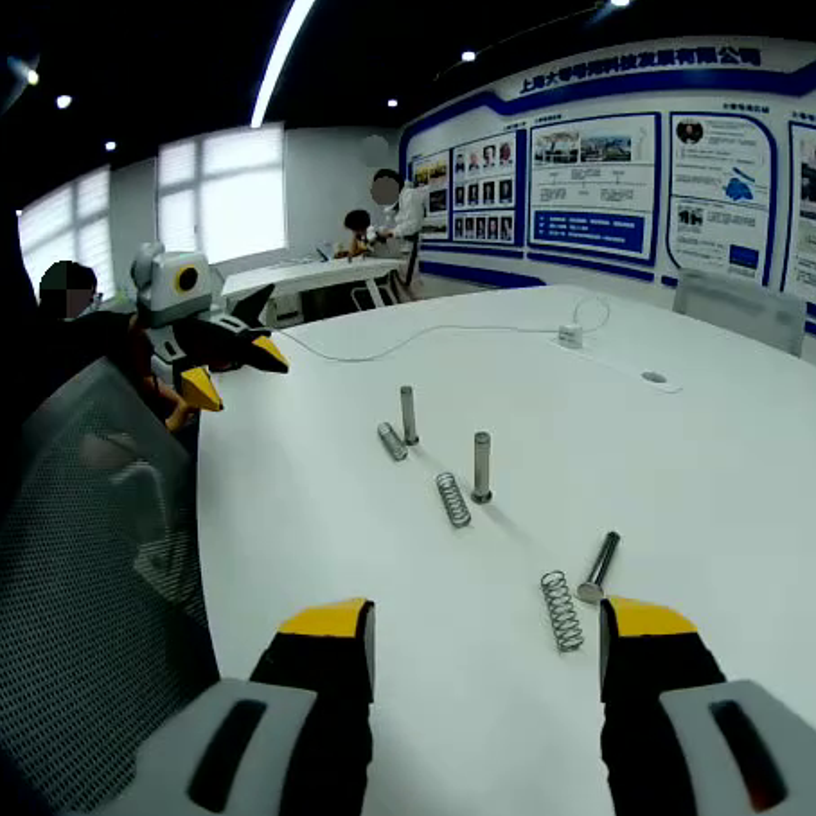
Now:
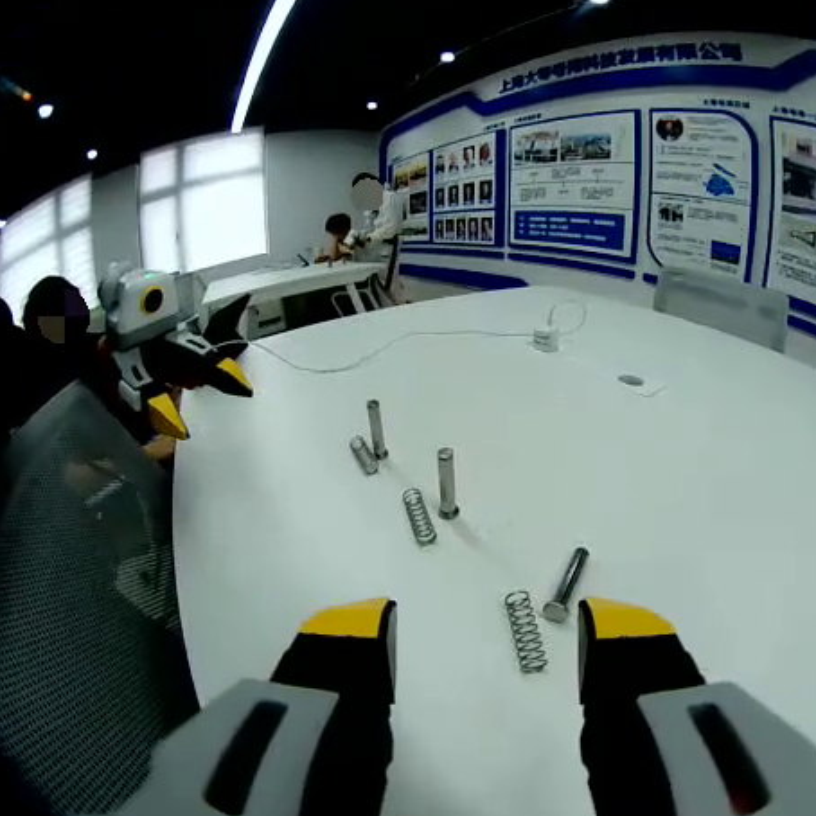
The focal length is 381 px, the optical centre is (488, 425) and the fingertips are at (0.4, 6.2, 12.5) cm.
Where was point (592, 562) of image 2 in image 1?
[622, 547]
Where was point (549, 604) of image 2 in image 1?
[583, 585]
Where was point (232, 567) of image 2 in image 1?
[259, 548]
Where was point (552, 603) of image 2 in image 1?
[587, 583]
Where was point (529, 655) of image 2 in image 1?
[566, 633]
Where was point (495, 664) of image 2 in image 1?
[528, 644]
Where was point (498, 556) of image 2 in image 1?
[531, 539]
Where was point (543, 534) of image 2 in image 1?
[574, 519]
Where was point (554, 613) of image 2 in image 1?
[589, 594]
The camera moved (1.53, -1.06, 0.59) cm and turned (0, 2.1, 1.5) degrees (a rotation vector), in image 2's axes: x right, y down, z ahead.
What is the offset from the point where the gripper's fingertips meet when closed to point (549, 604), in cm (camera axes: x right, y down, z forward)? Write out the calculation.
Same point in image 1: (583, 585)
Lens distortion: too large to triangulate
Estimated depth: about 20.1 cm
Right of the camera: about 3.5 cm
Down from the camera: about 10.4 cm
Offset = (right, down, depth) - fingertips = (3.5, 10.4, 20.1) - (0.4, 6.2, 12.5) = (3.1, 4.2, 7.6) cm
Between the fingers? no
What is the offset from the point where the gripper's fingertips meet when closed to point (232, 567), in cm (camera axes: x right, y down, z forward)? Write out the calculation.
Same point in image 1: (259, 548)
Lens distortion: too large to triangulate
Estimated depth: about 22.5 cm
Right of the camera: about -19.3 cm
Down from the camera: about 10.7 cm
Offset = (right, down, depth) - fingertips = (-19.3, 10.7, 22.5) - (0.4, 6.2, 12.5) = (-19.7, 4.5, 10.0) cm
Between the fingers? no
